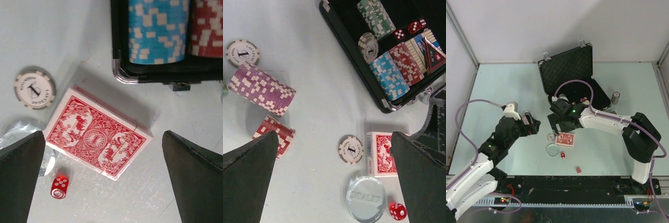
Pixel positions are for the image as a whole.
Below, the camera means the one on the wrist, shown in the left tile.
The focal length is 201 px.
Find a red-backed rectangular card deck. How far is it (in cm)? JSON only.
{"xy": [97, 139], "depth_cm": 19.1}
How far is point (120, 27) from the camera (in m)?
0.138
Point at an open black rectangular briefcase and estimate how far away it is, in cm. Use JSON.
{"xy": [202, 69], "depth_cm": 13.7}
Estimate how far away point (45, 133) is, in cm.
19.2
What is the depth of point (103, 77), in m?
0.186
